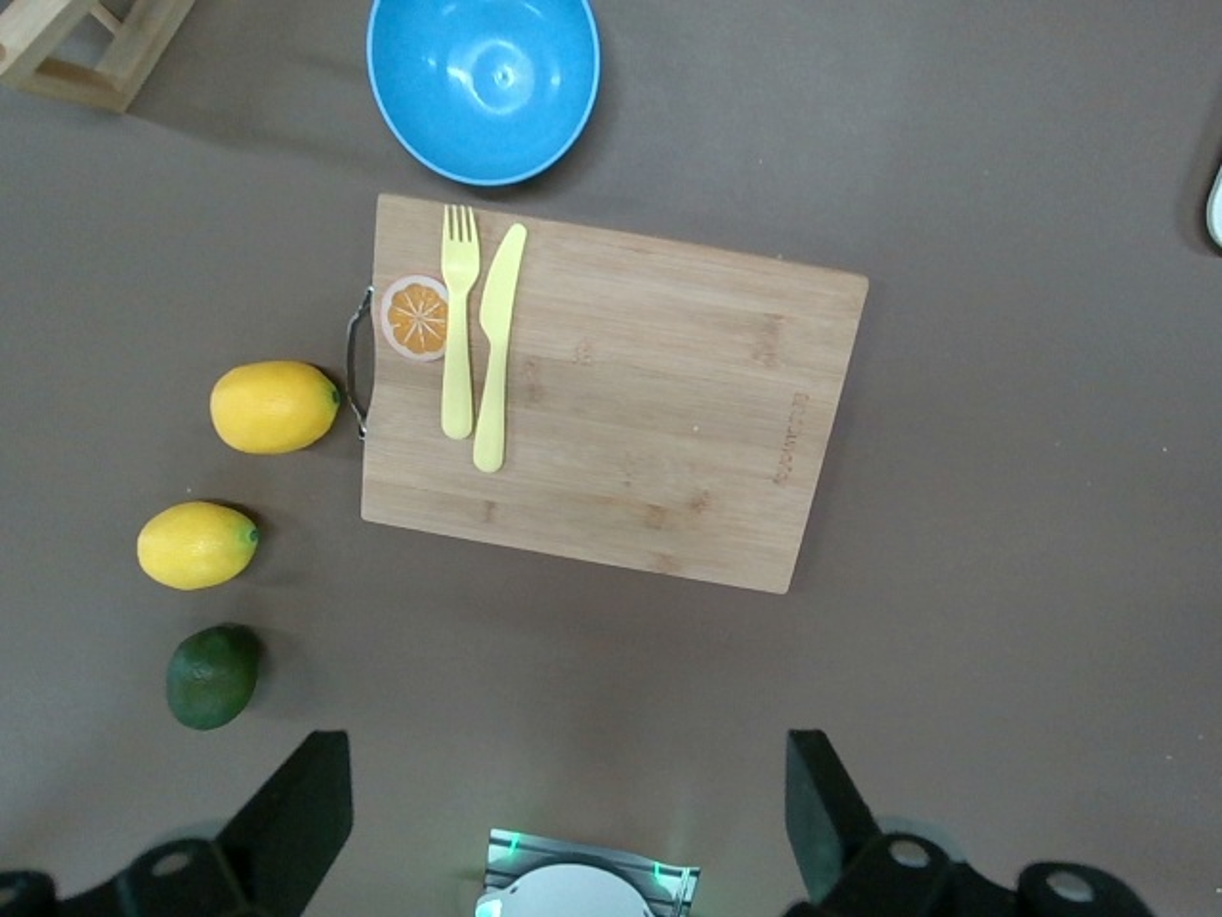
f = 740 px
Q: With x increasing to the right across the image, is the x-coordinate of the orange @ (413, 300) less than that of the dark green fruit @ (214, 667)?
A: no
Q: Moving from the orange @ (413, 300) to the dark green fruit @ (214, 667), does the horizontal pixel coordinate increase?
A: no
